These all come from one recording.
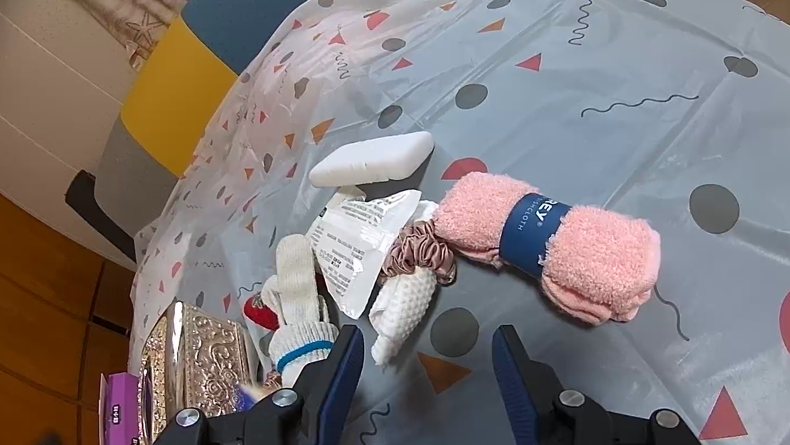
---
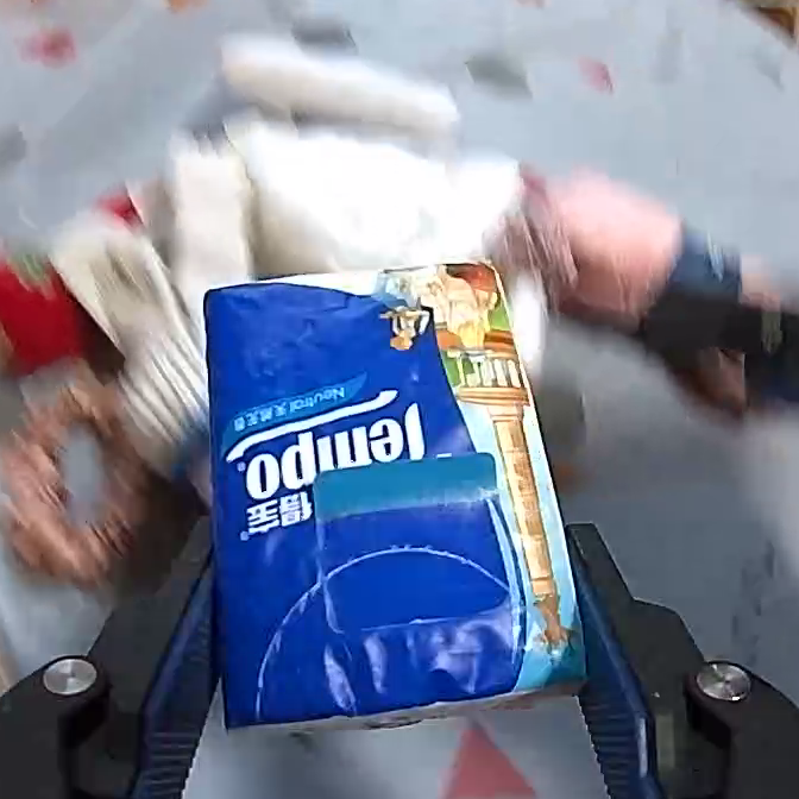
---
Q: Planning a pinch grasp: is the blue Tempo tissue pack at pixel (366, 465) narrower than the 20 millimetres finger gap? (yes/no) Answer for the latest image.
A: No
